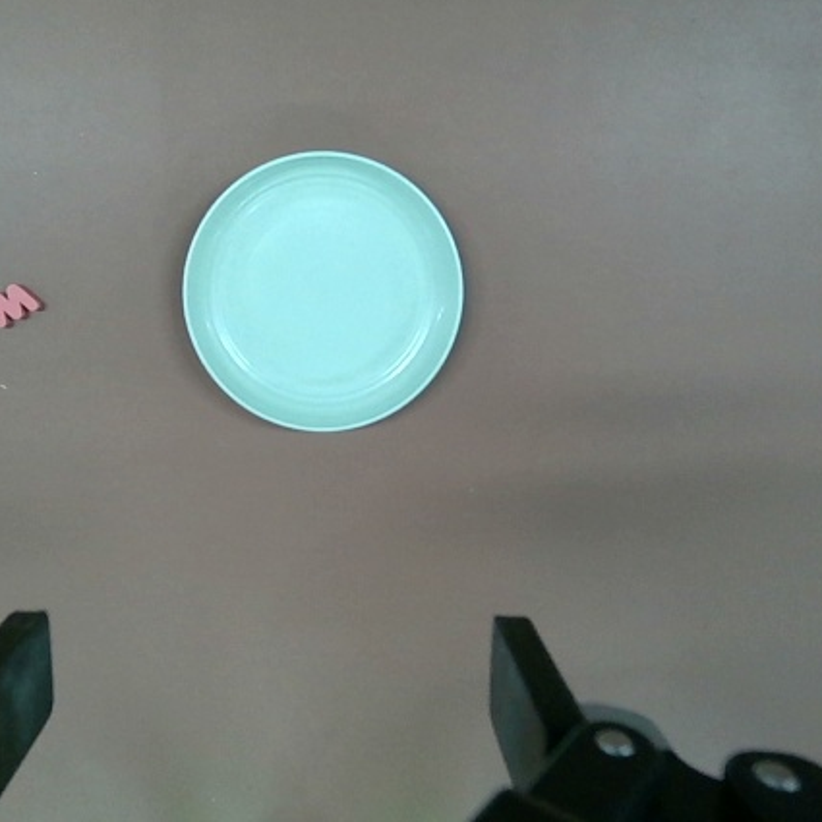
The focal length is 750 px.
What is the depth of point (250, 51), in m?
0.526
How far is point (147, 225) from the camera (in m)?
0.546
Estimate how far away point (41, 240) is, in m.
0.546
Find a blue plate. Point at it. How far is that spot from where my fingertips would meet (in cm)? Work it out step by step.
Where the fingertips would meet: at (278, 633), depth ~ 16.4 cm
Blue plate: at (325, 289), depth ~ 55.2 cm
Forward = object depth - fingertip depth = 55.2 - 16.4 = 38.8 cm
Right of the fingertips ~ 0.9 cm
Down from the fingertips ~ -11.2 cm
Total distance = sqrt(forward**2 + right**2 + down**2) = sqrt(38.8**2 + 0.9**2 + (-11.2)**2) = 40.4 cm
